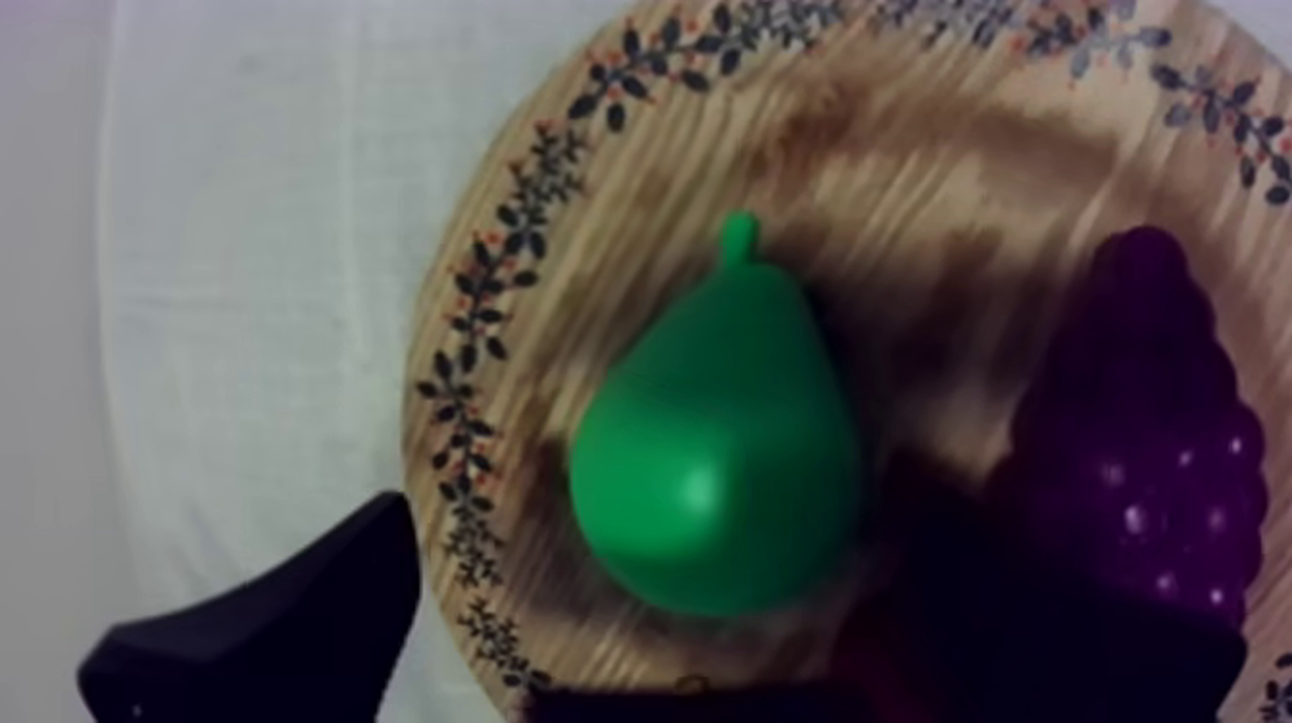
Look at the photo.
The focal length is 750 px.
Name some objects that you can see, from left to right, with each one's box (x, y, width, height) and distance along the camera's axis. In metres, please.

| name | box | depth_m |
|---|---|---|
| wooden plate | [404, 0, 888, 721] | 0.176 |
| green toy pear | [571, 213, 296, 402] | 0.148 |
| purple toy grapes | [992, 227, 277, 400] | 0.130 |

